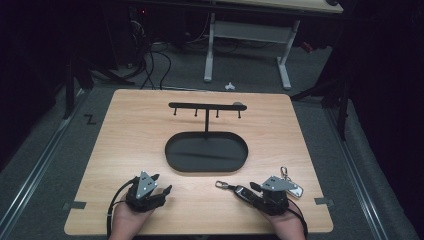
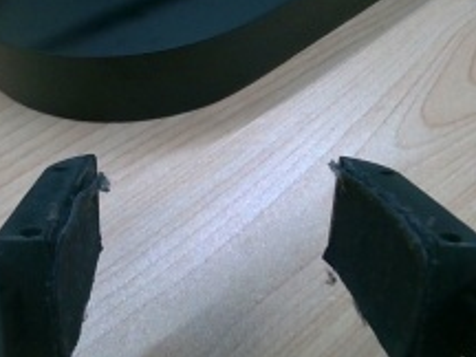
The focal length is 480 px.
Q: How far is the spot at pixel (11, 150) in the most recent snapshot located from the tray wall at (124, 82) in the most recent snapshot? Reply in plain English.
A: Taking depth into account, the spot at pixel (11, 150) in the most recent snapshot and the tray wall at (124, 82) in the most recent snapshot are 4.9 centimetres apart.
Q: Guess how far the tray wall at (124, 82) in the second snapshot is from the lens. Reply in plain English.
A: In camera coordinates, the tray wall at (124, 82) in the second snapshot has a depth of 15.6 centimetres.
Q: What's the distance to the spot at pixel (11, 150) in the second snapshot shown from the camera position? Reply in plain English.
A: The distance between the lens and the spot at pixel (11, 150) in the second snapshot shown is 16.2 centimetres.
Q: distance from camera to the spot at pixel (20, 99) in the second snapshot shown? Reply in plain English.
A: The depth of the spot at pixel (20, 99) in the second snapshot shown is 17.3 centimetres.
